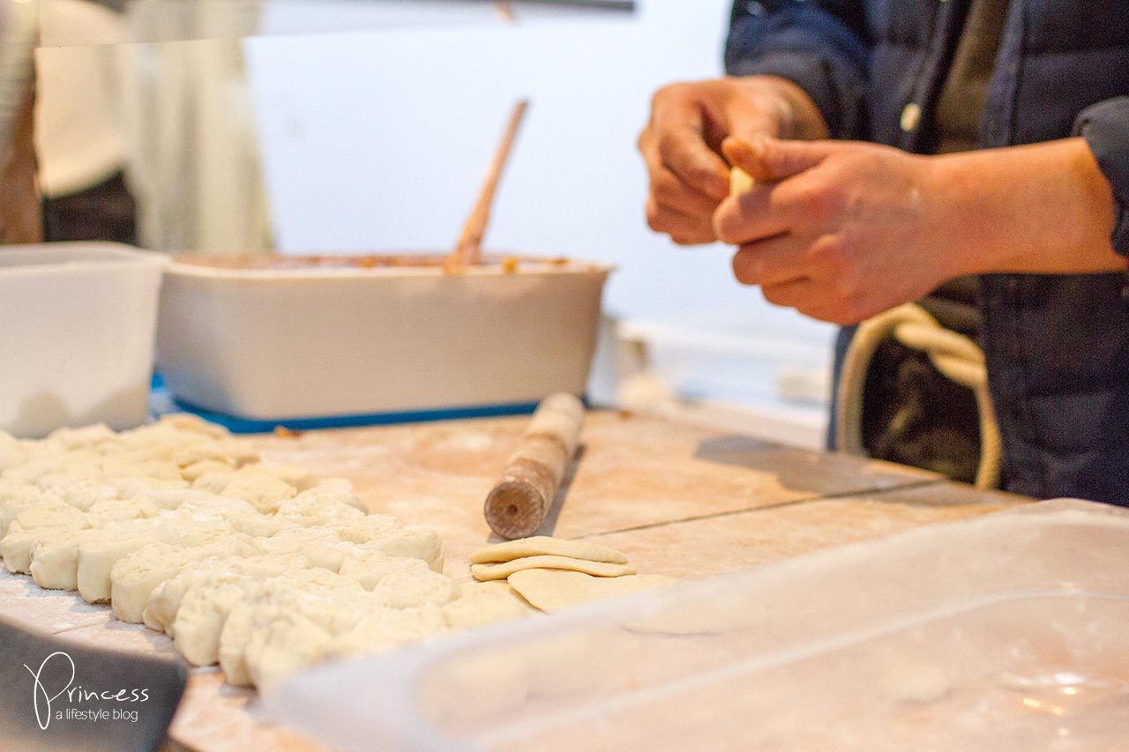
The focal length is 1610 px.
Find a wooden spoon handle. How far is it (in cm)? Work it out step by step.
Location: (486, 197)
Opposite edges: (459, 266), (524, 100)
Size in pixels = √((524 - 459)² + (266 - 100)²) = 178 px
Actual size ≈ 13.9 cm
Distance from the camera = focal length × actual size / size in pixels = 1610 × 13.9 / 178 = 125.7 cm
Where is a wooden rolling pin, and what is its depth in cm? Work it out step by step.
Location: (535, 467)
Opposite edges: (503, 537), (571, 395)
Size in pixels = √((571 - 503)² + (537 - 395)²) = 157 px
Actual size ≈ 8.8 cm
Distance from the camera = focal length × actual size / size in pixels = 1610 × 8.8 / 157 = 90.2 cm
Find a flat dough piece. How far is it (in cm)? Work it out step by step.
Location: (549, 565)
Opposite edges: (471, 568), (633, 567)
Size in pixels = √((633 - 471)² + (568 - 567)²) = 162 px
Actual size ≈ 8.1 cm
Distance from the camera = focal length × actual size / size in pixels = 1610 × 8.1 / 162 = 80.5 cm
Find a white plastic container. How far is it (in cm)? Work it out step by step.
Location: (374, 334)
Opposite edges: (160, 338), (594, 328)
Size in pixels = √((594 - 160)² + (338 - 328)²) = 434 px
Actual size ≈ 31.3 cm
Distance from the camera = focal length × actual size / size in pixels = 1610 × 31.3 / 434 = 116.1 cm
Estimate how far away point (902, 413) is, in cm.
119.7
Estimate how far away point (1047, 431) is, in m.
1.049
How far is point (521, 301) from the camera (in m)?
1.192
